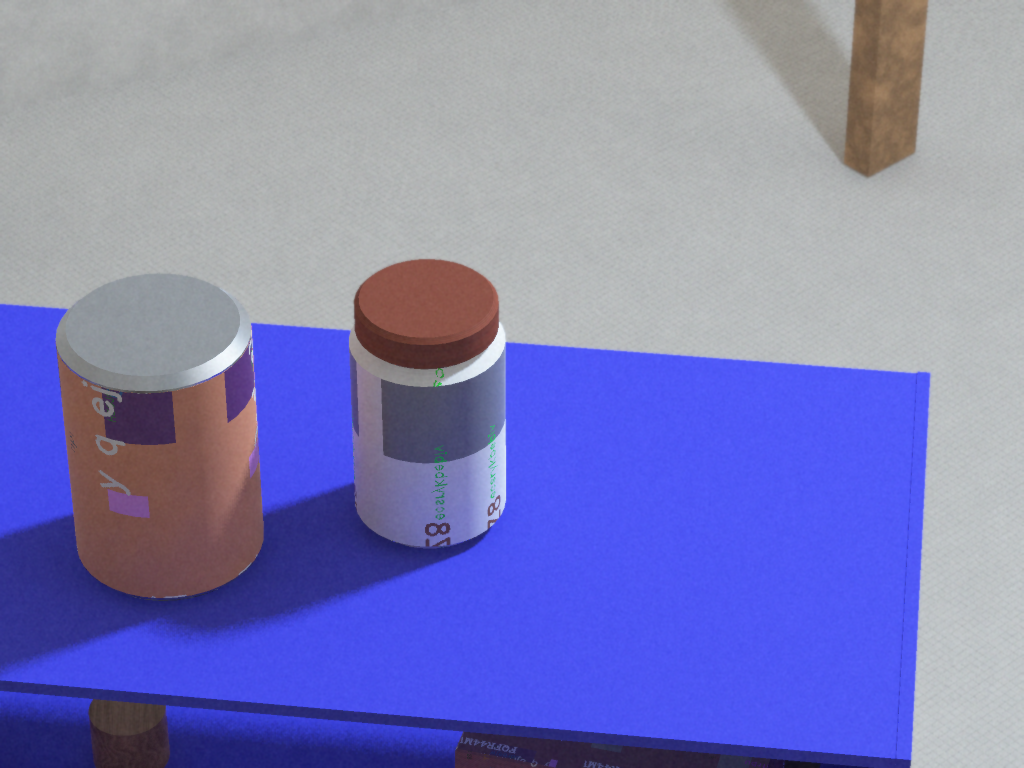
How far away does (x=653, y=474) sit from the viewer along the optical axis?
1.368 metres

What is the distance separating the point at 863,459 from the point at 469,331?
199mm

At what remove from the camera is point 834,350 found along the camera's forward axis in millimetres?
3787

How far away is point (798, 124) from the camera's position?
13.661ft

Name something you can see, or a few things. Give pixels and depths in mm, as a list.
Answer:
- jar [428, 403]: 1279 mm
- cylinder [128, 734]: 1453 mm

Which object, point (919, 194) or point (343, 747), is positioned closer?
point (343, 747)

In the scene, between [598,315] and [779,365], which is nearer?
[779,365]

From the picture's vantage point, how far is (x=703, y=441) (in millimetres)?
1385

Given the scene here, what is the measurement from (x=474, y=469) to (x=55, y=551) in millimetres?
172

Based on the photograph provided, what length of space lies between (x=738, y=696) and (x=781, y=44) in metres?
3.116

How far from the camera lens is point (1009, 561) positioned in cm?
349.2

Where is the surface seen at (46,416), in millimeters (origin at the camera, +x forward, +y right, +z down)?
(1399, -195, 14)

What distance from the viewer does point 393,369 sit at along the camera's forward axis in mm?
1277

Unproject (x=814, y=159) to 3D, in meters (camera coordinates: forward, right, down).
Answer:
(4.101, 0.371, -0.275)

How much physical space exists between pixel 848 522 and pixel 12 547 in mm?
335

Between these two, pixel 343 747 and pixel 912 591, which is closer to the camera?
pixel 912 591

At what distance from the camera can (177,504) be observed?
127.2 cm

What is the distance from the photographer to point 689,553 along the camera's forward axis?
1.328 m
